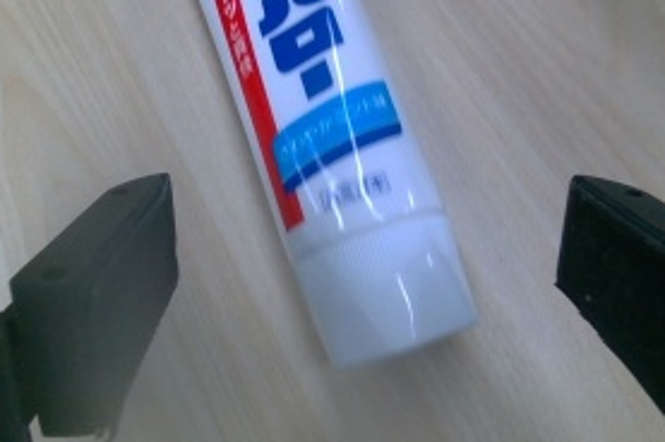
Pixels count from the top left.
- the cap at 382,282 grasp width (cm): 3
- distance from camera to the cap at 382,282 (cm): 11
- the white toothpaste tube at 358,212 camera depth (cm): 11
